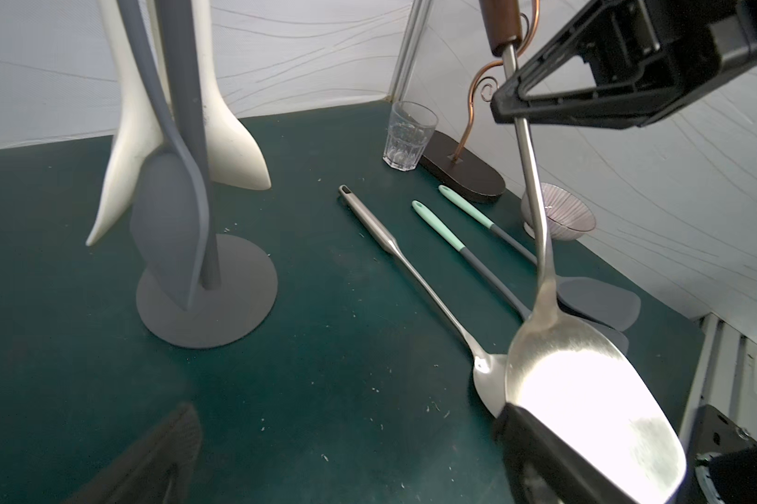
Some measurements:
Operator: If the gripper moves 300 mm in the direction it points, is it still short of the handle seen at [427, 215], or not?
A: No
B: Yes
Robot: B
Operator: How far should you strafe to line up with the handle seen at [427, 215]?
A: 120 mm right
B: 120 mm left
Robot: A
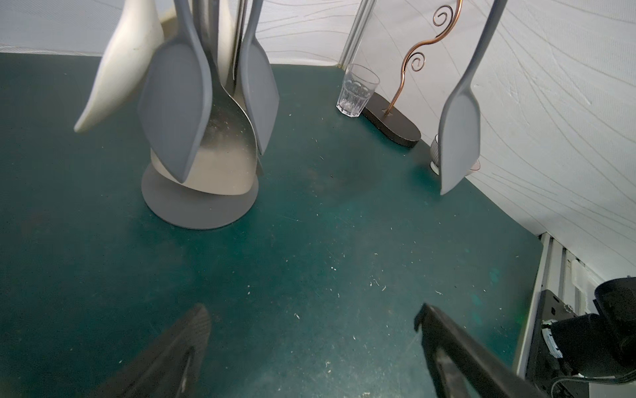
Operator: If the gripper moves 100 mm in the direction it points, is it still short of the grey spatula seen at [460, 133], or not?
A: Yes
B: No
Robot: A
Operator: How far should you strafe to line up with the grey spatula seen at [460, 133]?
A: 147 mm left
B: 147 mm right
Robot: B
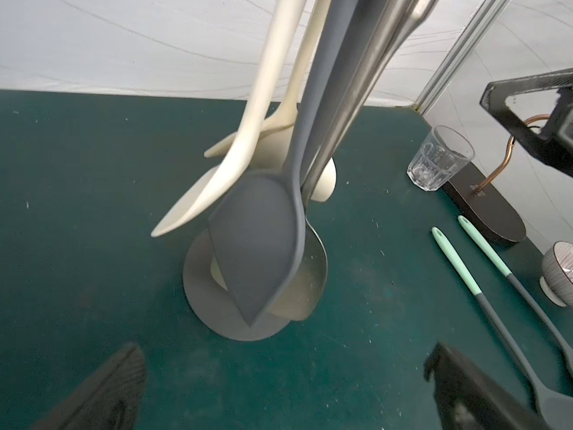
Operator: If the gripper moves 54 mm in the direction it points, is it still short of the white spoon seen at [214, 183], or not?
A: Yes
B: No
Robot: A
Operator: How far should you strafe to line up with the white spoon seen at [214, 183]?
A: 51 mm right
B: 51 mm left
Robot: B
